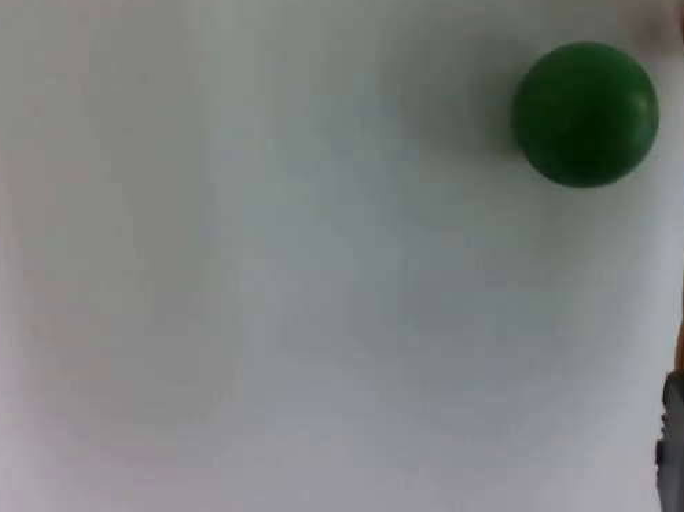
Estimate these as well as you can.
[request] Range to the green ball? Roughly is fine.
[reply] 0.25 metres
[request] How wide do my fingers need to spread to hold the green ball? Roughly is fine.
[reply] 0.05 metres
